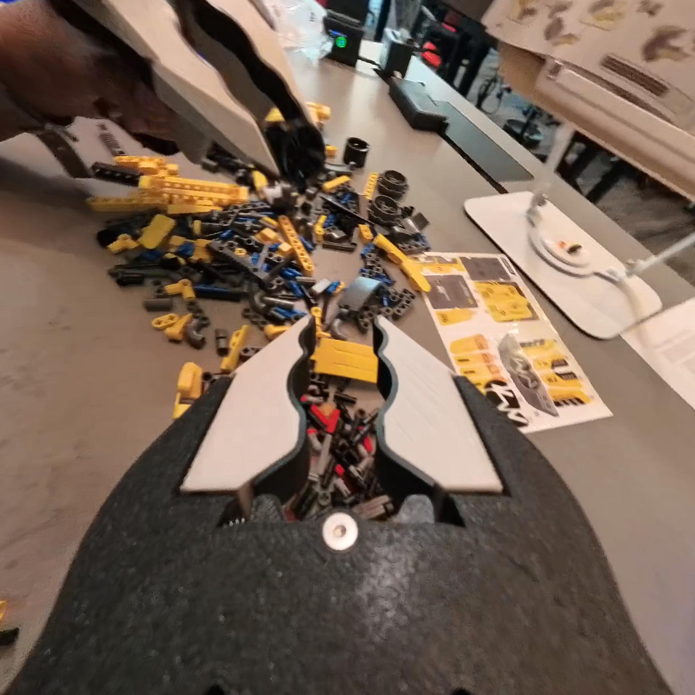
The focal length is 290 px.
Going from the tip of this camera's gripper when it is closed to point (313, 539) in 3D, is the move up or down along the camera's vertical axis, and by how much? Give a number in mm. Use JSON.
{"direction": "down", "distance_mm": 48}

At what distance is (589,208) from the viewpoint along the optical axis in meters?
0.447

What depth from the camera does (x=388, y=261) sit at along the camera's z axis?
0.931ft

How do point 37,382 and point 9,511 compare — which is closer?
point 9,511

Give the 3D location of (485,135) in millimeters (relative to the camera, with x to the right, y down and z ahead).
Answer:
(243, -373, 514)

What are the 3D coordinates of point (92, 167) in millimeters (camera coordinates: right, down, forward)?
(-222, -157, 254)

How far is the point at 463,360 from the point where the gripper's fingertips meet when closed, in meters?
0.131

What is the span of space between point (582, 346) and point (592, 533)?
0.947 feet

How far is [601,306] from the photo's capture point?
12.42 inches

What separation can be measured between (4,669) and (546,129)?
368.6 centimetres

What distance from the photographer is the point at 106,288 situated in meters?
0.201

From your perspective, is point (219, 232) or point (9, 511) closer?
point (9, 511)

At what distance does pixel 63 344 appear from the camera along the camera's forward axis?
176 millimetres

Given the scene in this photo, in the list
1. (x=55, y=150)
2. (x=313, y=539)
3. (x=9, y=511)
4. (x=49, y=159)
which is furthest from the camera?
(x=49, y=159)

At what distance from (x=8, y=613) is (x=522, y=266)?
436 millimetres

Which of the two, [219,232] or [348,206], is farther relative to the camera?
[348,206]

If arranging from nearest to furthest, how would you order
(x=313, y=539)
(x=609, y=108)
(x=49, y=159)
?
(x=313, y=539), (x=609, y=108), (x=49, y=159)

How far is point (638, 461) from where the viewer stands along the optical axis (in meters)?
0.223

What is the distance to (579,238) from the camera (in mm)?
381

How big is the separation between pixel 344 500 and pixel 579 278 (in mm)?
358

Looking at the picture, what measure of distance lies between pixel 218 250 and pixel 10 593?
0.678ft

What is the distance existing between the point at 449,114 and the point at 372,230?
41.8cm

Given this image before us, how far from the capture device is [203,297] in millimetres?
215

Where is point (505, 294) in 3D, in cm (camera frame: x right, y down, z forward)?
(16.0, -5.3, 29.6)

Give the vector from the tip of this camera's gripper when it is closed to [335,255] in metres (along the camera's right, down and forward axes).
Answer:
(-0.011, -0.071, 0.117)

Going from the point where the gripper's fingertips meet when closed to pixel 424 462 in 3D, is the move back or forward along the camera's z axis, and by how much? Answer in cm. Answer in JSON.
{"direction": "back", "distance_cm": 8.4}

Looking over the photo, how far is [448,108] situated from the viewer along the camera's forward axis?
54.5cm
